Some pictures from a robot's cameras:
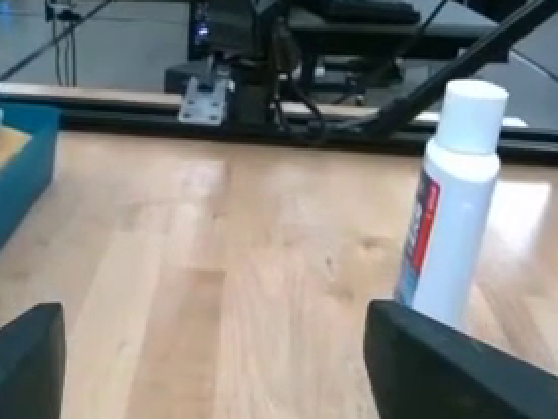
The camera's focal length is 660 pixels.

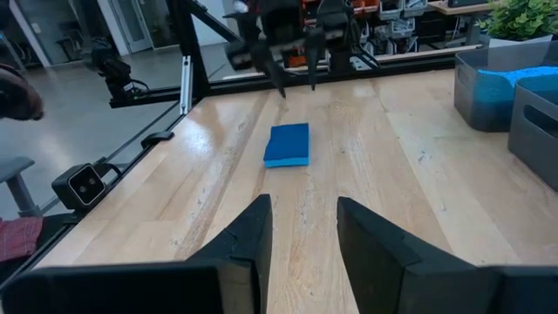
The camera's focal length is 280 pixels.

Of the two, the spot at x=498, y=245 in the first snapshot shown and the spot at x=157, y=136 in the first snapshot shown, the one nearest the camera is the spot at x=498, y=245 in the first snapshot shown.
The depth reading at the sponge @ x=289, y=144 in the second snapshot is 42.3 centimeters.
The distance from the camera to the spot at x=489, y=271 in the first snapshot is 55.7 centimeters.
